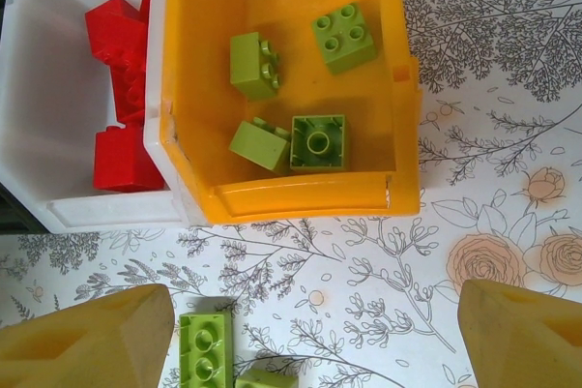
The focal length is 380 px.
**Where does the green lego at (205, 349) sit laterally compared with the fingertips, in millimetres? Say it as you would aloud.**
sixty-five millimetres to the left

**What is the two-direction offset between the gripper axis and the orange bin at (405, 117), in millimetres? Say it as you would aloud.**
thirty-nine millimetres to the right / nineteen millimetres up

**Is the target, the white bin at (57, 117), left or right of where the fingers are?**
left

**how far forward along the gripper's pointing direction is the white bin at (57, 117) relative to the finger tips
In millimetres, please. Say it as you would aloud.**
one hundred seventy-three millimetres

**How far forward, along the gripper's axis, is the green lego at (205, 349) from the tips of the jaws, in millimetres? Say it as you would aloud.**
eighty-nine millimetres

**what's the forward distance to the orange bin at (405, 117) from the fingertips along the gripper's pointing direction
In millimetres, please. Say it as you would aloud.**
eighty-one millimetres

